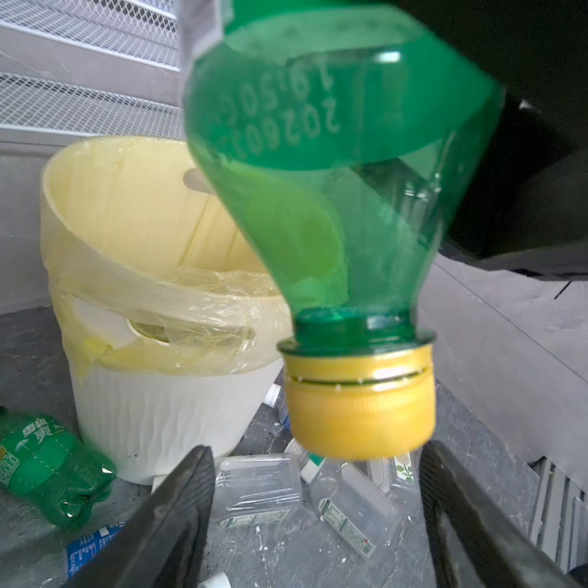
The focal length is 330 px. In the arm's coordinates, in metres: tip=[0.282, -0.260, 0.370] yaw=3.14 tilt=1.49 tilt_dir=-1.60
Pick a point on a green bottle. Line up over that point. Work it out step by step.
Green bottle: at (36, 458)
Spot straight below the gripper: (315, 468)
Offset right in the image ≈ -0.179 m
Offset up in the image ≈ 0.133 m
Image right, in the arm's axes = (cos(yaw), sin(yaw)) = (cos(3.14), sin(3.14)) = (-1.000, 0.002)
Image up, in the arm's axes = (-sin(yaw), cos(yaw)) = (-0.002, -1.000)
Move = offset right * image right + offset up * image up = -0.179 * (-1.000, 0.002) + 0.133 * (-0.002, -1.000) = (0.179, -0.133) m
New position = tip + move = (0.282, -0.260) + (0.179, -0.133) = (0.461, -0.393) m
Length of the move = sqrt(0.179^2 + (-0.133)^2) = 0.223 m
Already lined up (within 0.02 m)? 0.223 >= 0.02, so no
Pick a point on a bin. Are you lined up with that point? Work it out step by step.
Bin: at (173, 311)
Spot straight below the gripper: (315, 468)
Offset right in the image ≈ -0.072 m
Offset up in the image ≈ 0.111 m
Image right, in the arm's axes = (cos(yaw), sin(yaw)) = (cos(3.14), sin(3.14)) = (-1.000, 0.002)
Image up, in the arm's axes = (-sin(yaw), cos(yaw)) = (-0.002, -1.000)
Move = offset right * image right + offset up * image up = -0.072 * (-1.000, 0.002) + 0.111 * (-0.002, -1.000) = (0.072, -0.111) m
New position = tip + move = (0.282, -0.260) + (0.072, -0.111) = (0.354, -0.371) m
Length of the move = sqrt(0.072^2 + (-0.111)^2) = 0.132 m
Lined up (within 0.02 m)? 0.132 >= 0.02, so no
